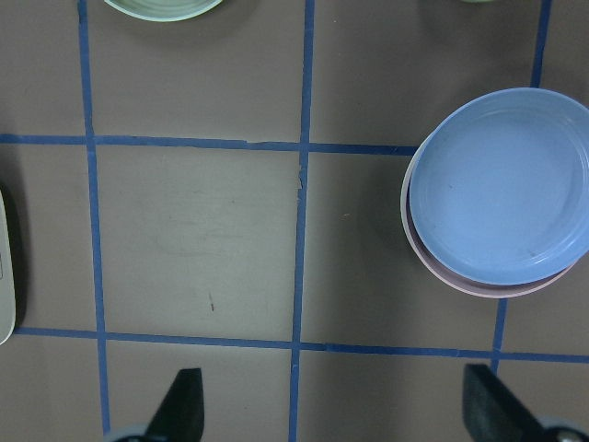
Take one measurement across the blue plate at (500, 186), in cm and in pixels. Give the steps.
Physical size ≈ 20.4 cm
Opposite edges: (499, 91), (499, 284)
Size in the image = 284 − 91 = 193 px
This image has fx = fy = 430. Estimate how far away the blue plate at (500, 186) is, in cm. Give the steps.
Distance from the camera = focal length × physical size ÷ size in the image = 430 × 20.4 ÷ 193 = 45.5 cm
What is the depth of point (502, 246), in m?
0.475
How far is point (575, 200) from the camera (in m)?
0.458
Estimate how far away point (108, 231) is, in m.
0.505
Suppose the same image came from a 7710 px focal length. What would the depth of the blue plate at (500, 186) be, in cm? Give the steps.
Distance from the camera = focal length × physical size ÷ size in the image = 7710 × 20.4 ÷ 193 = 814.9 cm
